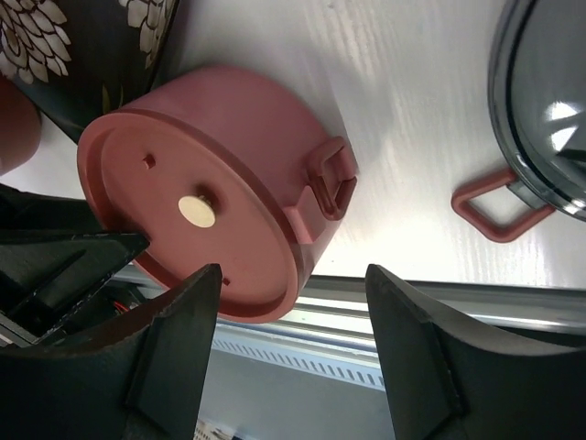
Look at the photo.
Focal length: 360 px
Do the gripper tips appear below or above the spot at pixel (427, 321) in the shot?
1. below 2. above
2

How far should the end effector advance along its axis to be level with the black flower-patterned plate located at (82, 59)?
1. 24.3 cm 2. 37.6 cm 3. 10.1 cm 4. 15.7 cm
4

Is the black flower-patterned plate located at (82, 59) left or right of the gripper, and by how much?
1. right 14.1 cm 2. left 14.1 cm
2

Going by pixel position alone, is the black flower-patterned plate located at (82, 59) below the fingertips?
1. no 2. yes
1

